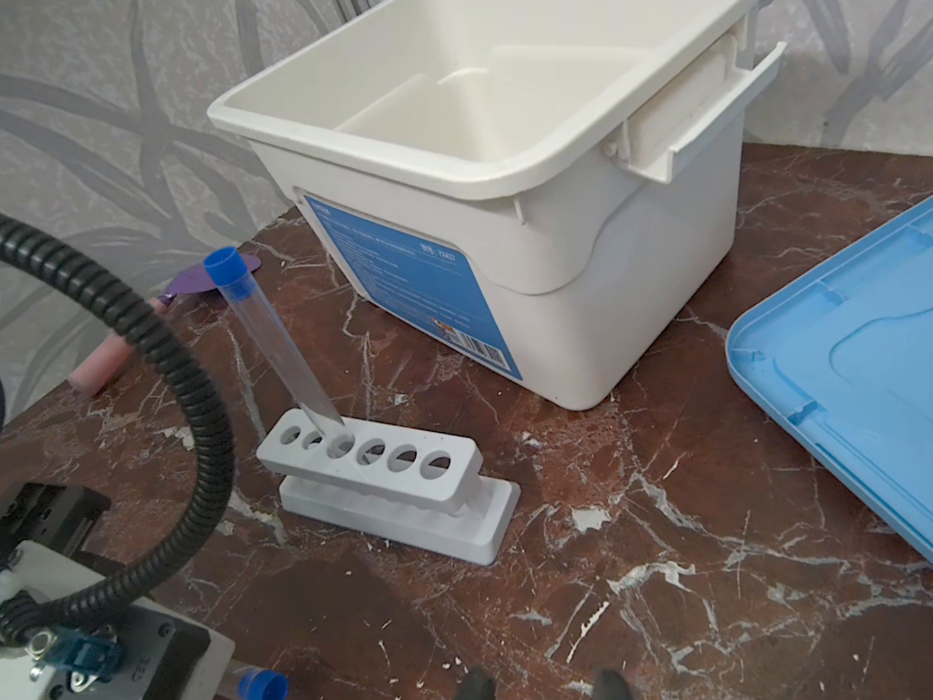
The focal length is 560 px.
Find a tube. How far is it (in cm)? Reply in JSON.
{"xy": [227, 266], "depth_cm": 24.6}
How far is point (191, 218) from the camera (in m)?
0.68
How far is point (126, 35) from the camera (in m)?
0.59
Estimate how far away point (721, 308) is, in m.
0.38
